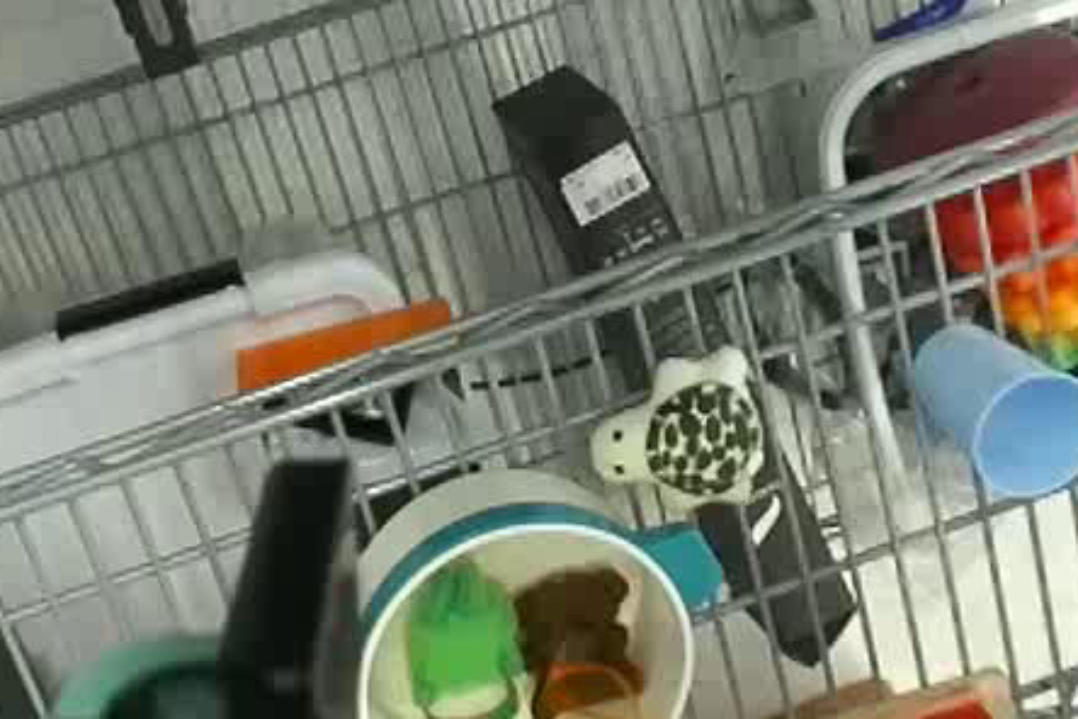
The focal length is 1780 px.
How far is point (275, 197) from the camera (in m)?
1.36
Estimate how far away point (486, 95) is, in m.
1.37
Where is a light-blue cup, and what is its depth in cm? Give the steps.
Pixel: (1006, 406)
Edge pixels: (972, 460), (1030, 357)
Apparent size = sqrt((1030 - 972)^2 + (460 - 357)^2) = 118 px
Real size ≈ 4.5 cm
Depth = focal length * real size / apparent size = 1780 * 4.5 / 118 = 67.9 cm
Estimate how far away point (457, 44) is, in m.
1.33
